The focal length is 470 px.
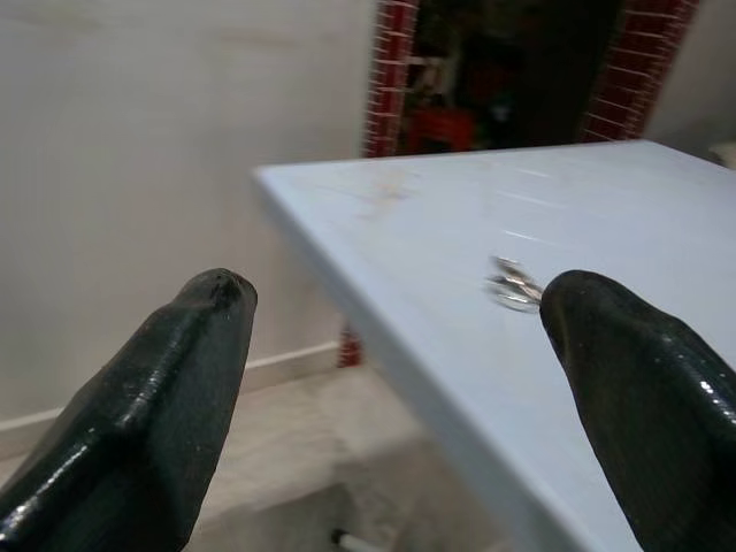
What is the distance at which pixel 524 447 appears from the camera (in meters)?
0.23

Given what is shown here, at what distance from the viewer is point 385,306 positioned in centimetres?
32.4

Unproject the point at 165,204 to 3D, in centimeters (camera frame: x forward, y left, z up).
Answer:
(84.8, 37.8, 11.7)

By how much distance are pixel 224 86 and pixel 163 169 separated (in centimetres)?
18.2

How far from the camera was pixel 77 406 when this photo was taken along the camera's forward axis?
0.06 metres

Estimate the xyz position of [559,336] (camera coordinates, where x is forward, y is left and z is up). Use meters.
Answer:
(0.098, -0.040, -0.014)

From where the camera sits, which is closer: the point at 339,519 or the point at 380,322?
the point at 380,322

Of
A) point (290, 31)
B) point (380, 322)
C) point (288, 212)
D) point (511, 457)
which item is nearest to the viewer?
point (511, 457)

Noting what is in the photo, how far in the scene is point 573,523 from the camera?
0.20 m

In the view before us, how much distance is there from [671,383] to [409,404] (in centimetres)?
23.8

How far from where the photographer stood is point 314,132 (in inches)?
35.84

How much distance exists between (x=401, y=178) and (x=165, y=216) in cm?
52.4

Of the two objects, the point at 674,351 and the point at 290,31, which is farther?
the point at 290,31

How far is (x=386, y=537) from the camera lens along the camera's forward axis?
0.87m

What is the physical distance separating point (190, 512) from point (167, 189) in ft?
2.82

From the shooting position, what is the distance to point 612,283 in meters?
0.09

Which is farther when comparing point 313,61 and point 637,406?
point 313,61

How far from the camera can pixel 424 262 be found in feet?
1.25

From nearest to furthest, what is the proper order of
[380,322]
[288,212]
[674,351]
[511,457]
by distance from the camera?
[674,351], [511,457], [380,322], [288,212]

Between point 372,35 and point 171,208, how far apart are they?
19.53 inches

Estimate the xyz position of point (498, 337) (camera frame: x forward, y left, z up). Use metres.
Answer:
(0.309, -0.085, -0.046)

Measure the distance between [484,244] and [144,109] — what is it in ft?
2.17

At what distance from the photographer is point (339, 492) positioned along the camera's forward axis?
936 millimetres
